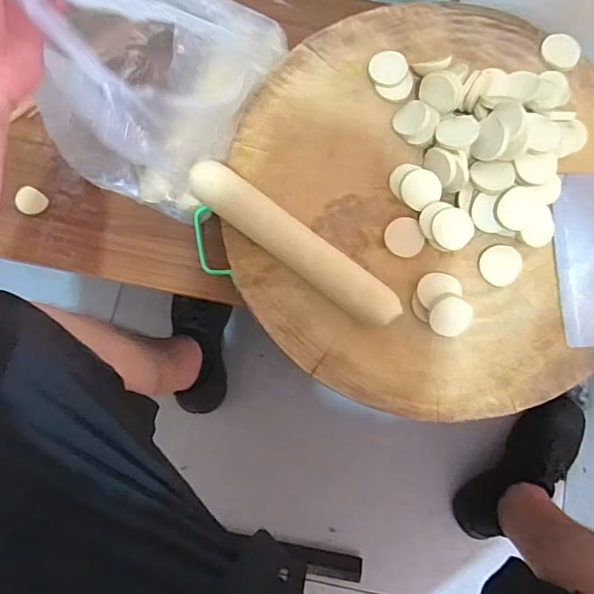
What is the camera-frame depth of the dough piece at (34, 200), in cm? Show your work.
Edges: (13, 200), (49, 200)
True span parallel to the image plane ≈ 4.3 cm
Apparent span = 49 − 13 = 36 px
Focal length ≈ 500 px
Distance from the camera = focal length × true span ÷ apparent span = 500 × 4.3 ÷ 36 = 59.7 cm
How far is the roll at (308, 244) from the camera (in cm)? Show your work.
Edges: (191, 167), (394, 320)
True span parallel to the image plane ≈ 25.4 cm
Apparent span = √((394 − 191)² + (320 − 167)²) = 254 px
Distance from the camera = focal length × true span ÷ apparent span = 500 × 25.4 ÷ 254 = 50.0 cm
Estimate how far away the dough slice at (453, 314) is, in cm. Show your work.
Edges: (428, 316), (473, 316)
True span parallel to the image plane ≈ 4.5 cm
Apparent span = 473 − 428 = 45 px
Distance from the camera = focal length × true span ÷ apparent span = 500 × 4.5 ÷ 45 = 50.0 cm
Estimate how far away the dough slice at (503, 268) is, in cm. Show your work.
Edges: (477, 265), (523, 265)
True span parallel to the image plane ≈ 4.7 cm
Apparent span = 523 − 477 = 46 px
Distance from the camera = focal length × true span ÷ apparent span = 500 × 4.7 ÷ 46 = 51.1 cm
